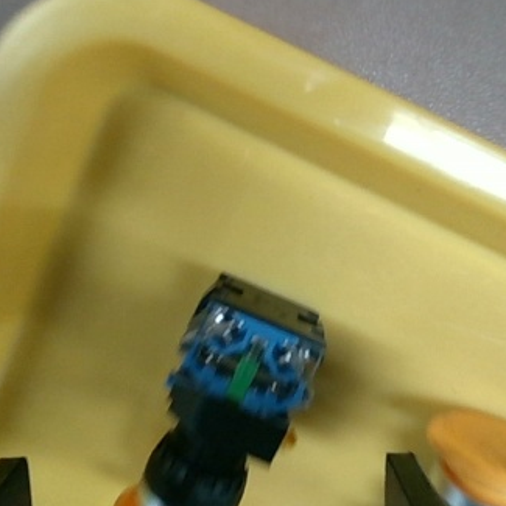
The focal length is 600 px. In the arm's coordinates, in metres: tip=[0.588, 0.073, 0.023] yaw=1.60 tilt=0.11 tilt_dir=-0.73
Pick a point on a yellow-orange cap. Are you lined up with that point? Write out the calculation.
Yellow-orange cap: pixel (502, 469)
Going straight down, the gripper lands at: (208, 466)
Error right in the image: about 0.078 m
Error up in the image: about 0.001 m
Image right, in the arm's axes = (cos(yaw), sin(yaw)) = (cos(1.60), sin(1.60)) = (-0.029, 1.000)
Image up, in the arm's axes = (-sin(yaw), cos(yaw)) = (-1.000, -0.029)
Move = error right * image right + error up * image up = 0.078 * (-0.029, 1.000) + 0.001 * (-1.000, -0.029) = (-0.003, 0.078) m
Goal = tip + move = (0.588, 0.073) + (-0.003, 0.078) = (0.585, 0.151) m
Distance to move = sqrt((-0.003)^2 + 0.078^2) = 0.078 m
Lined up (within 0.02 m)? 0.078 >= 0.02, so no
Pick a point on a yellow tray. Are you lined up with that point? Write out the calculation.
Yellow tray: pixel (153, 147)
Going straight down, the gripper lands at: (208, 466)
Error right in the image: about -0.017 m
Error up in the image: about 0.086 m
Image right, in the arm's axes = (cos(yaw), sin(yaw)) = (cos(1.60), sin(1.60)) = (-0.029, 1.000)
Image up, in the arm's axes = (-sin(yaw), cos(yaw)) = (-1.000, -0.029)
Move = error right * image right + error up * image up = -0.017 * (-0.029, 1.000) + 0.086 * (-1.000, -0.029) = (-0.086, -0.019) m
Goal = tip + move = (0.588, 0.073) + (-0.086, -0.019) = (0.502, 0.054) m
Distance to move = sqrt((-0.086)^2 + (-0.019)^2) = 0.088 m
Lined up (within 0.02 m)? 0.088 >= 0.02, so no
